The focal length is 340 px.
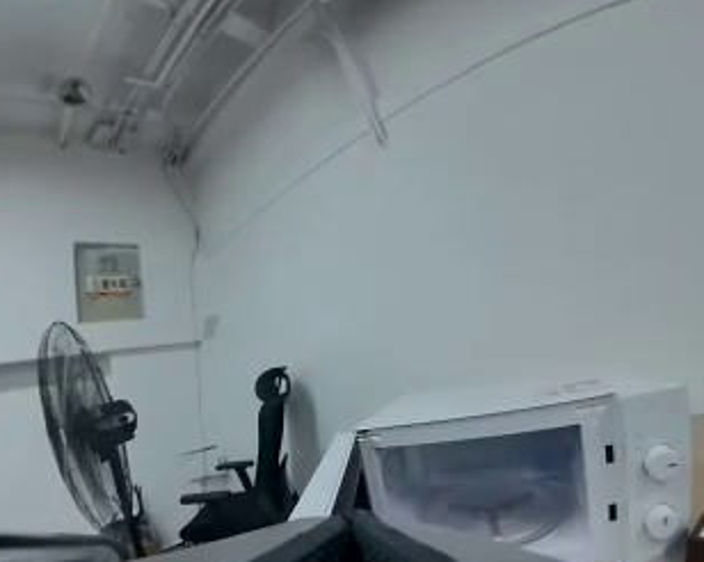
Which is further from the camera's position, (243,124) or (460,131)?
(243,124)

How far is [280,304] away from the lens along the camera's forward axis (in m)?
2.088

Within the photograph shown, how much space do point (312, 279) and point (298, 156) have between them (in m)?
0.762

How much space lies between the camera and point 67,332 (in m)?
0.952

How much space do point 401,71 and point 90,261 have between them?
2.352 meters

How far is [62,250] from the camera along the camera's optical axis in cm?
205.8

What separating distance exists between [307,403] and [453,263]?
3.729 ft

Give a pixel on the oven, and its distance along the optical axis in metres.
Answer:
(522,471), 0.589 metres

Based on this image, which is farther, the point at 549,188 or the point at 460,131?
the point at 460,131

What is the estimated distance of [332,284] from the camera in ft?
5.990

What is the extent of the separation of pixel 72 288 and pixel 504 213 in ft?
8.668

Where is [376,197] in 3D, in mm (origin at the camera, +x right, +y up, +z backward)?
(115, 402, -1678)

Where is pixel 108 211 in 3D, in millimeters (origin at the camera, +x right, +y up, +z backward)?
(-1860, 599, -2379)

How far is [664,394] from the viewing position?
0.307 metres

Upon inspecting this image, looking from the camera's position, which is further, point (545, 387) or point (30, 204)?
point (30, 204)

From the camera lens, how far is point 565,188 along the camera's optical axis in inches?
44.97

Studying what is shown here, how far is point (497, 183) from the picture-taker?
1.310 meters

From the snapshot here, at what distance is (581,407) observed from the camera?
1.205ft
